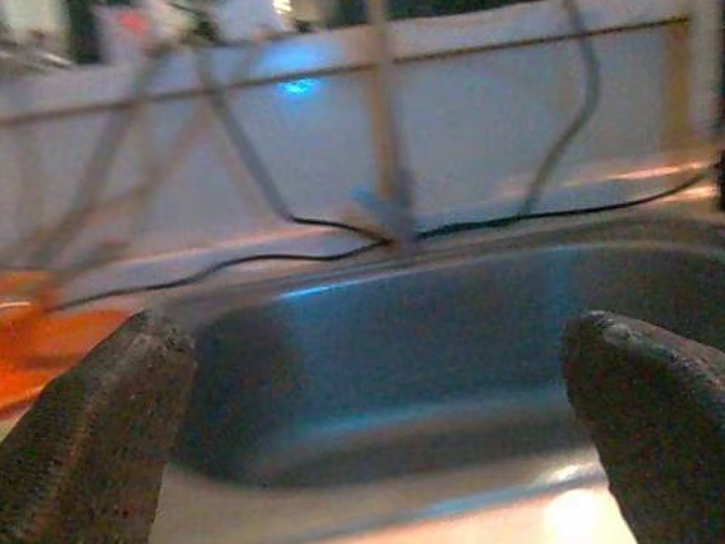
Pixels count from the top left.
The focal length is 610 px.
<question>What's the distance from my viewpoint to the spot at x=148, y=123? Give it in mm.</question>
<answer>I'd say 593 mm.</answer>
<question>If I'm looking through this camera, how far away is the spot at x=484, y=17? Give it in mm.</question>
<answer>Its depth is about 624 mm.</answer>
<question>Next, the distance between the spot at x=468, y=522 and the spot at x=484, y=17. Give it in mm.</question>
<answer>That's roughly 548 mm.</answer>
